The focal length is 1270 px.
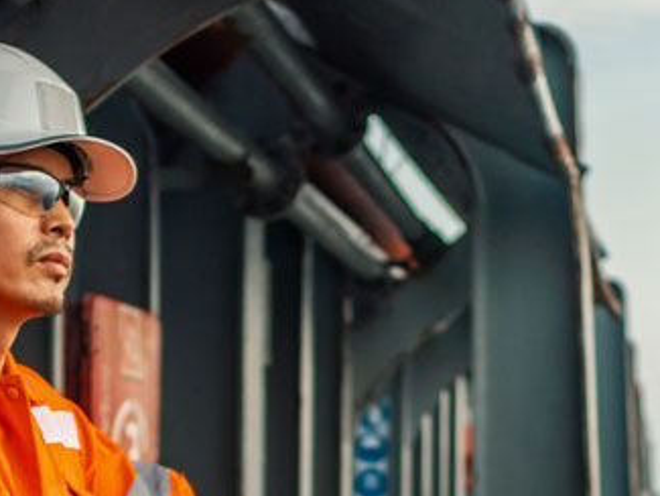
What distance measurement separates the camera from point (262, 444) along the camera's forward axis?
18.2ft

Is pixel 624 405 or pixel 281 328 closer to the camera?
pixel 281 328

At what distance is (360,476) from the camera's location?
26.0 ft

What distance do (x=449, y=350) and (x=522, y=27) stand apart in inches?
210

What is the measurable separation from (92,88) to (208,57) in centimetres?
168

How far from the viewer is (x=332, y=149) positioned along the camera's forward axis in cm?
482

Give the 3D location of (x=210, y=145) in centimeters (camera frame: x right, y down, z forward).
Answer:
(-36, -32, 420)

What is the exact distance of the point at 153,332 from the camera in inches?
151

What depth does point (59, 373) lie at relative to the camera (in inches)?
144

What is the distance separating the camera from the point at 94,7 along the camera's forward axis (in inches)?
100

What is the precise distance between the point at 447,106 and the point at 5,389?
247cm

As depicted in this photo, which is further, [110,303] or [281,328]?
[281,328]

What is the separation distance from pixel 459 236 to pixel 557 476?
105 inches

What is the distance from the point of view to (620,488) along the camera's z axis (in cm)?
706

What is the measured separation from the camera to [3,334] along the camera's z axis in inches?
76.2

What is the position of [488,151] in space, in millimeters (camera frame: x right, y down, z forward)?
(550, -335, 4429)

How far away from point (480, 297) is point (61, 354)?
143 cm

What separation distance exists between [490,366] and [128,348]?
1.31 metres

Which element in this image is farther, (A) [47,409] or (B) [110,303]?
(B) [110,303]

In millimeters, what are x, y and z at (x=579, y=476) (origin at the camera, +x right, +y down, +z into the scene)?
(806, 746, 4058)

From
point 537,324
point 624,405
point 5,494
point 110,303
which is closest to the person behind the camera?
point 5,494

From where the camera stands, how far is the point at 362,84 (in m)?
4.58

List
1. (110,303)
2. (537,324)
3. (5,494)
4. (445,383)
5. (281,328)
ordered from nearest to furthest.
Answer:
(5,494)
(110,303)
(537,324)
(281,328)
(445,383)
